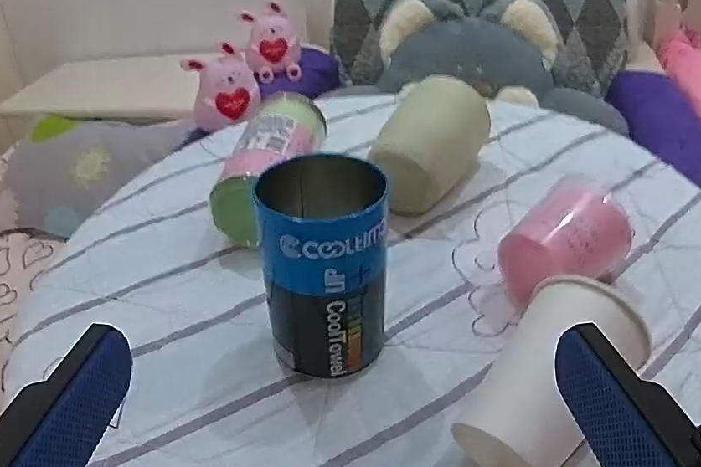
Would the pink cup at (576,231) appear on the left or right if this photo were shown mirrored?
left

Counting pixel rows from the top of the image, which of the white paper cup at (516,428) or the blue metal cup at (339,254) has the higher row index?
the white paper cup

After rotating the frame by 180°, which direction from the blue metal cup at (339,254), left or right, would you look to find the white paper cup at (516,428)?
left

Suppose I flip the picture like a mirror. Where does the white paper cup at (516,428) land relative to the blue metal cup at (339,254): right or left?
left

